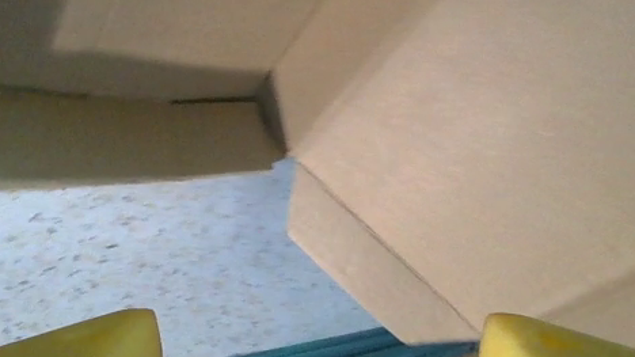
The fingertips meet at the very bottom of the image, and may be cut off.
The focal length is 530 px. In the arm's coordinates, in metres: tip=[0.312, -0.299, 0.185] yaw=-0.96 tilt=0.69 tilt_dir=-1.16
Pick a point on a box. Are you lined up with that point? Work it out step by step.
Box: pixel (479, 18)
Going straight down, the gripper lands at: (56, 53)
Gap right in the image ~ 0.146 m
Gap up in the image ~ 0.001 m
Image right, in the arm's axes = (cos(yaw), sin(yaw)) = (cos(-0.96), sin(-0.96)) = (0.574, -0.819)
Image up, in the arm's axes = (-sin(yaw), cos(yaw)) = (0.819, 0.574)
Move = gap right * image right + gap up * image up = 0.146 * (0.574, -0.819) + 0.001 * (0.819, 0.574) = (0.085, -0.119) m
New position = tip + move = (0.312, -0.299) + (0.085, -0.119) = (0.397, -0.418) m
Length of the move = sqrt(0.085**2 + (-0.119)**2) = 0.146 m
Lined up (within 0.02 m)? 0.146 >= 0.02, so no
